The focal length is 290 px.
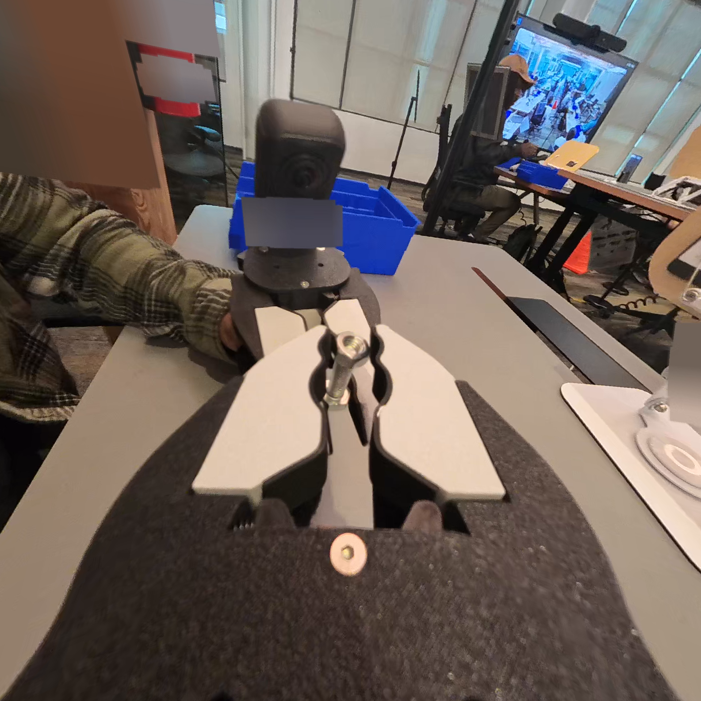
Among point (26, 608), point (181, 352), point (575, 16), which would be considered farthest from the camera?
point (575, 16)

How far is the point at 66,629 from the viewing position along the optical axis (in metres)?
0.044

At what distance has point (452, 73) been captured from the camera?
4.173m

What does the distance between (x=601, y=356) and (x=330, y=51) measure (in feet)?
16.773

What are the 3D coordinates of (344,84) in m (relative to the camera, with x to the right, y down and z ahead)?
(-0.083, -3.650, 4.030)

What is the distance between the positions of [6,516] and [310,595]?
367mm

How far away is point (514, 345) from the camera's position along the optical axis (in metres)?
0.452

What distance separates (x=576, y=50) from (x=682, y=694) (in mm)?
5175

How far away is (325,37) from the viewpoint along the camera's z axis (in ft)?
12.082

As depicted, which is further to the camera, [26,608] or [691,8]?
[691,8]

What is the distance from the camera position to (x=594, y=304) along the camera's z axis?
257.5 centimetres

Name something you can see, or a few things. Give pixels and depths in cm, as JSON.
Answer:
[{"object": "blue bin", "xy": [376, 236], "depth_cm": 47.3}, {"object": "nut", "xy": [336, 402], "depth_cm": 15.4}]

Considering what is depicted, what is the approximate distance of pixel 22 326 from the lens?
28.9 centimetres

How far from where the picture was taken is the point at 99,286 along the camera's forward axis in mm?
304

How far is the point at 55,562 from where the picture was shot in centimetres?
17.3

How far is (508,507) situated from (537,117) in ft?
16.650

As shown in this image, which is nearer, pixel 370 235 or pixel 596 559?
pixel 596 559

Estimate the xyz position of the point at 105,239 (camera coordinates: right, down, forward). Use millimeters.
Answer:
(-250, -113, 301)
